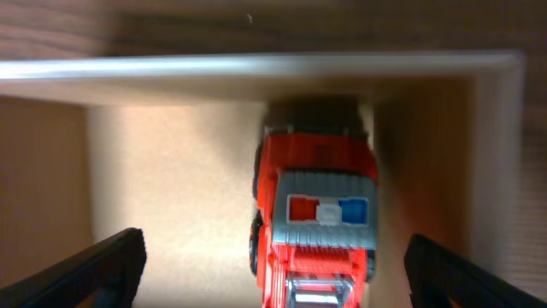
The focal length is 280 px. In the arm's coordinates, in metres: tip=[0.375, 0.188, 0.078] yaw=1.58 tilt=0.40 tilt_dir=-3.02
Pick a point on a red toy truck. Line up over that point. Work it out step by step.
Red toy truck: pixel (314, 228)
Spot straight below the gripper: (271, 245)
Gap right in the picture: about 0.015 m
Gap up in the picture: about 0.007 m
Picture right, in the arm's axes = (cos(yaw), sin(yaw)) = (cos(1.58), sin(1.58)) = (-0.009, 1.000)
Picture up, in the arm's axes = (-sin(yaw), cos(yaw)) = (-1.000, -0.009)
Move = gap right * picture right + gap up * picture up = 0.015 * (-0.009, 1.000) + 0.007 * (-1.000, -0.009) = (-0.007, 0.015) m
New position = tip + move = (0.375, 0.188) + (-0.007, 0.015) = (0.368, 0.203) m
Distance to move = sqrt((-0.007)^2 + 0.015^2) = 0.017 m
Lined up to begin with (within 0.02 m)? 0.017 < 0.02, so yes
